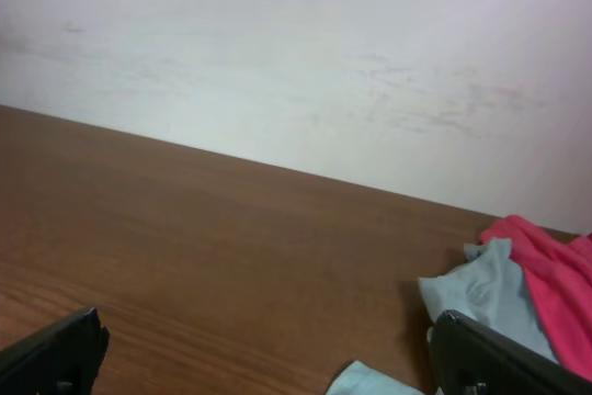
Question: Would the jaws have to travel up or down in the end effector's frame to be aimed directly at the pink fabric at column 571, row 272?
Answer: down

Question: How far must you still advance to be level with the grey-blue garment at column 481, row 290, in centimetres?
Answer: ~21.4 cm

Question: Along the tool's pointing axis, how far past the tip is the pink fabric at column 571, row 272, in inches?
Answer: ~9.5 in

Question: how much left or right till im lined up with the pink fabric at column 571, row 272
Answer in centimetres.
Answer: right by 32.5 cm

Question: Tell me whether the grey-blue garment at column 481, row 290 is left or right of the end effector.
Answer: right

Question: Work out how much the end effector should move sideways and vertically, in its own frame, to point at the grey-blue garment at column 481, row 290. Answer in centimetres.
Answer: right by 21.4 cm and down by 16.2 cm

